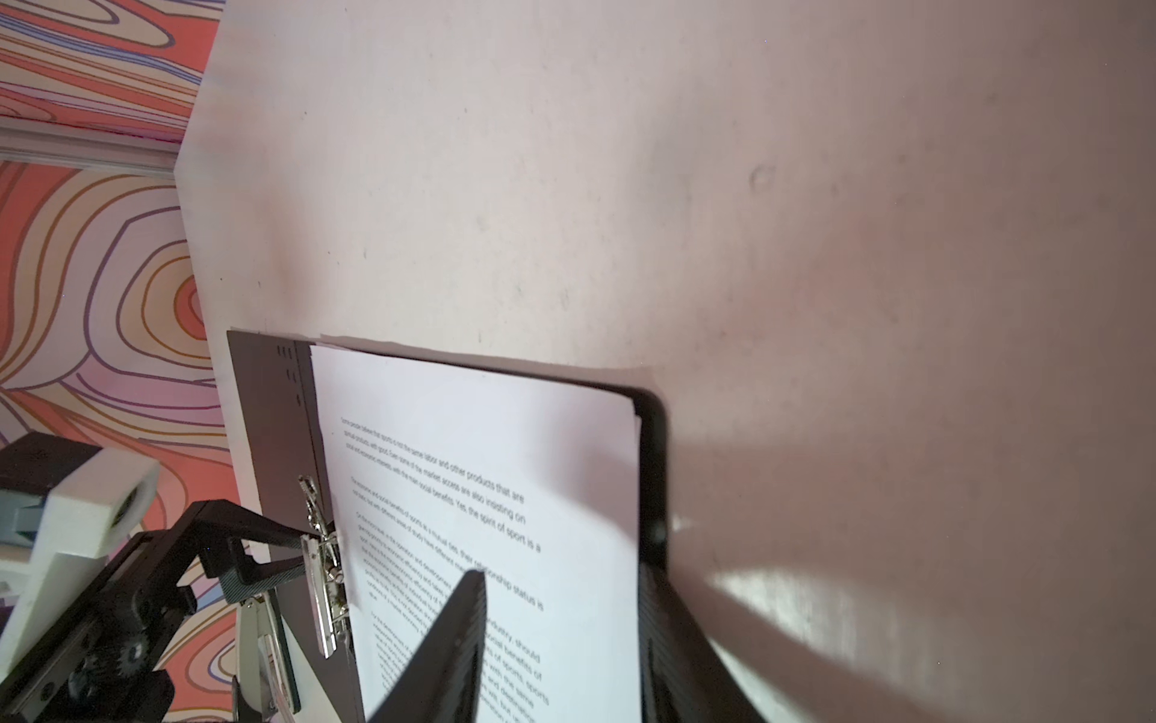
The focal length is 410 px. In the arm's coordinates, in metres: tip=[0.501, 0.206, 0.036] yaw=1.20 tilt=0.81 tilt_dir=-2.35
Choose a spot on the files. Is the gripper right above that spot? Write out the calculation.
Files: at (501, 450)
Spot straight below the gripper: (601, 554)
Error right in the image ≈ -0.040 m
Error up in the image ≈ 0.017 m
Image right, in the arm's axes = (cos(yaw), sin(yaw)) = (cos(1.20), sin(1.20)) = (0.362, 0.932)
Image up, in the arm's axes = (-sin(yaw), cos(yaw)) = (-0.932, 0.362)
Move = error right * image right + error up * image up = -0.040 * (0.362, 0.932) + 0.017 * (-0.932, 0.362) = (-0.030, -0.031) m
New position = tip + move = (0.501, 0.206) + (-0.030, -0.031) = (0.471, 0.175) m
Length of the move = sqrt((-0.030)^2 + (-0.031)^2) = 0.043 m
Lined up (within 0.02 m)? 0.043 >= 0.02, so no
